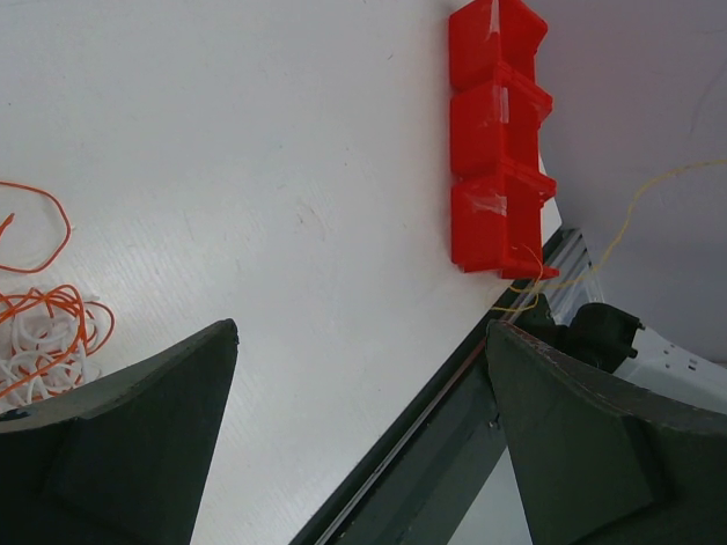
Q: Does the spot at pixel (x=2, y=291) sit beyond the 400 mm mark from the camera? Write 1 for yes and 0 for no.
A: 0
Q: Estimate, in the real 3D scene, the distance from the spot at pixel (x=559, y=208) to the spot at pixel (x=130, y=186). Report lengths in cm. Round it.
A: 75 cm
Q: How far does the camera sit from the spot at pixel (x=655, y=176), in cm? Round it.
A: 72 cm
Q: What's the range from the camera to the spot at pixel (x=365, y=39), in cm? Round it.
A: 50 cm
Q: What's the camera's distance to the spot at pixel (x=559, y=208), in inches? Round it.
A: 33 in
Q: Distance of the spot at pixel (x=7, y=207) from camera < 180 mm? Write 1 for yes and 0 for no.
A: 0
